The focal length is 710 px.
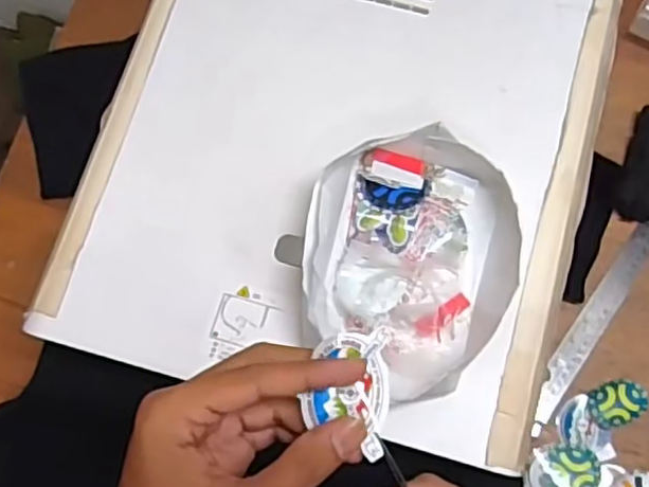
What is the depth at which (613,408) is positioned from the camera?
685 millimetres

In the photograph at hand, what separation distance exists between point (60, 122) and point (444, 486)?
23.86 inches

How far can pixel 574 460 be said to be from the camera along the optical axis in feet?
2.211

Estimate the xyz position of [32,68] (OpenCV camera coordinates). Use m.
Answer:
(-0.317, -0.190, 0.769)

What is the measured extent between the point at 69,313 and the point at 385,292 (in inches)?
9.87

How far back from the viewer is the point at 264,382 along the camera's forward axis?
0.313 meters

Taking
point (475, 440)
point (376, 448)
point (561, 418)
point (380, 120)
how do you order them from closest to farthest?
point (376, 448) → point (475, 440) → point (380, 120) → point (561, 418)

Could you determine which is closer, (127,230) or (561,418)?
(127,230)

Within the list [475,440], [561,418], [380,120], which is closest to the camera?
[475,440]

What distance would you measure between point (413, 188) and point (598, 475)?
0.343 meters

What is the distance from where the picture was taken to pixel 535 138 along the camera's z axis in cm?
58.5

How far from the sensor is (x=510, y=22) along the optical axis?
2.025 feet

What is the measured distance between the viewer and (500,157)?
22.74 inches

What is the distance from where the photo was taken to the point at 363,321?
0.537 meters

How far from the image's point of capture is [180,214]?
1.886 ft

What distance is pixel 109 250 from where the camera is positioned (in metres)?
0.571

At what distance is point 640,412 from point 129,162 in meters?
0.530

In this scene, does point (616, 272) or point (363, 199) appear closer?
point (363, 199)

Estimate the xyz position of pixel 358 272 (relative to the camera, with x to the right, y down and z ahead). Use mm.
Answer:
(26, 22, 544)

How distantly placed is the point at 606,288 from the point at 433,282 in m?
0.268

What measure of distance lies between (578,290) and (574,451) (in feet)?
0.521

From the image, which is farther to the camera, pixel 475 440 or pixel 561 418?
pixel 561 418

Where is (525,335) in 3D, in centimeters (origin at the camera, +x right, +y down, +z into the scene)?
(15.6, 7.1, 54.8)
